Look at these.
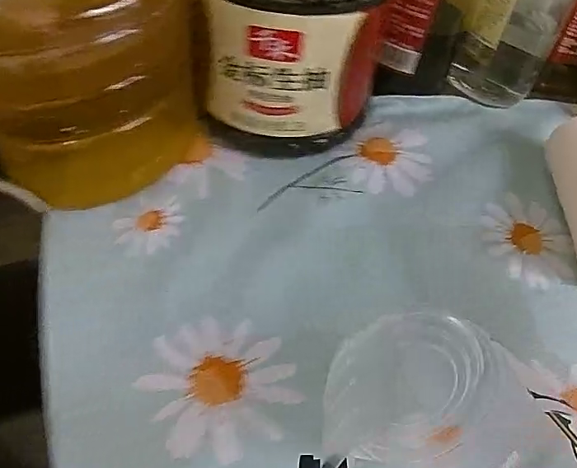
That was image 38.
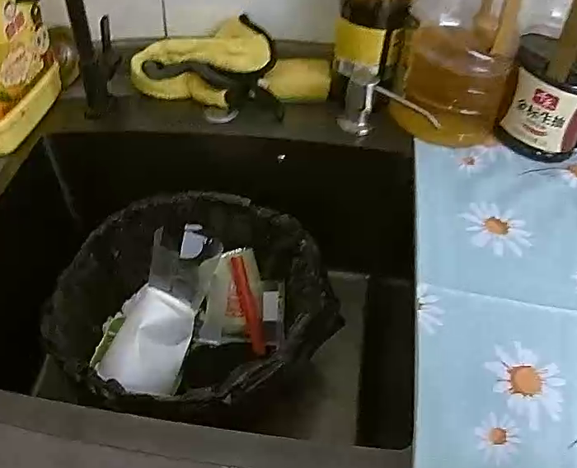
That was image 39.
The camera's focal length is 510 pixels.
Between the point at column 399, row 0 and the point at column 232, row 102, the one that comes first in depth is the point at column 399, row 0.
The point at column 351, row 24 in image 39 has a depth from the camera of 47.7 cm.
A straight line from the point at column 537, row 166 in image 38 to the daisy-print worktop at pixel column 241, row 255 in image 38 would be 19.9 cm long.
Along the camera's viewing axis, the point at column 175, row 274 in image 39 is 51.5 cm out.
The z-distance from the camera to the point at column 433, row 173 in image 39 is 47.2 cm.
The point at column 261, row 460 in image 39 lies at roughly 28.6 cm from the camera.
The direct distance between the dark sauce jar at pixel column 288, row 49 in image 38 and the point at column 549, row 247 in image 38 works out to 17.6 cm.
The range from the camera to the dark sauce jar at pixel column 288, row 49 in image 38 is 22.0 cm.
